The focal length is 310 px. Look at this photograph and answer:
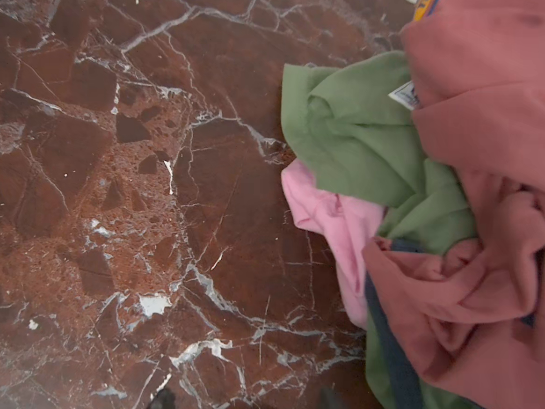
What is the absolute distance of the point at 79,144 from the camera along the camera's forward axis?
235 mm

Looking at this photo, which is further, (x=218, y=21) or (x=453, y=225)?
(x=218, y=21)

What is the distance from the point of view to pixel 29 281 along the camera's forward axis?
19.8cm

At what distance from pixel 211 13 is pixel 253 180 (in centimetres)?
16.1

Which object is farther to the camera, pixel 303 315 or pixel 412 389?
pixel 303 315

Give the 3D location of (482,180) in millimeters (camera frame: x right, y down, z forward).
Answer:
(109, -11, 180)

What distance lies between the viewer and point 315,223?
243 millimetres

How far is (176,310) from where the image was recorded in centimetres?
21.3

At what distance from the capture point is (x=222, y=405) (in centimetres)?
20.1

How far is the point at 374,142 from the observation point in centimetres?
23.6

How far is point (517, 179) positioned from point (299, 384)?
16.8 centimetres

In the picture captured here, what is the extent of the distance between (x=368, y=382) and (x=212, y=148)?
19.8 centimetres

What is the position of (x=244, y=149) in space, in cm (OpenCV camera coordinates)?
(-2.5, -4.1, 26.3)

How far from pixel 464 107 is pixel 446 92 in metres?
0.017

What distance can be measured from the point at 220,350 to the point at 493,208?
18.0 cm

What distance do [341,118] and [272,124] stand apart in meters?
0.063

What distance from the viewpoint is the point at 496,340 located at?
16.6cm

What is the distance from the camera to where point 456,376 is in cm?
17.0

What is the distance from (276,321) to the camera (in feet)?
0.739

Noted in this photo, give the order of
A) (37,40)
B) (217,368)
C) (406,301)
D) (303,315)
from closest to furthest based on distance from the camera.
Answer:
1. (406,301)
2. (217,368)
3. (303,315)
4. (37,40)

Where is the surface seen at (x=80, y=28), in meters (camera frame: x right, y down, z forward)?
(-0.168, -0.143, 0.267)

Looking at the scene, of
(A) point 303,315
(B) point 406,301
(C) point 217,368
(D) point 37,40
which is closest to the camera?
(B) point 406,301
